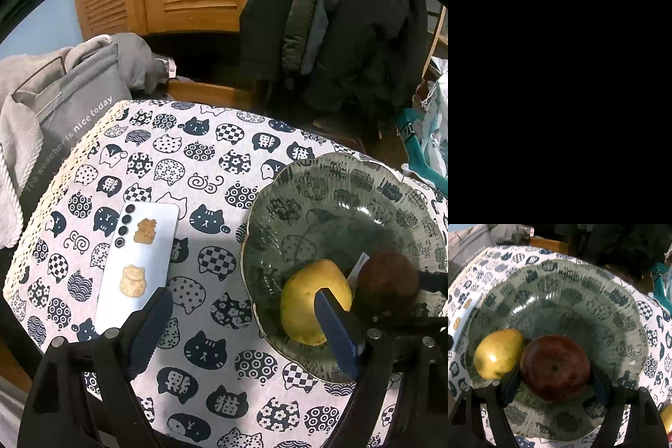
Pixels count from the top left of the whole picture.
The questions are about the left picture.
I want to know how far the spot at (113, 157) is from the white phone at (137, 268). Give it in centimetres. 17.5
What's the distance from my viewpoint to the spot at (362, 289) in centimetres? 15.2
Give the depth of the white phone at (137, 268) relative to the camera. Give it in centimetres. 20.5
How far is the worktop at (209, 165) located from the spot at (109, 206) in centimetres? 14.0
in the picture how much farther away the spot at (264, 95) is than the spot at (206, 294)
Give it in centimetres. 43.1
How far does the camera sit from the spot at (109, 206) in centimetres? 24.3
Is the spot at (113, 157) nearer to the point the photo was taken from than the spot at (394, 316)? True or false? False
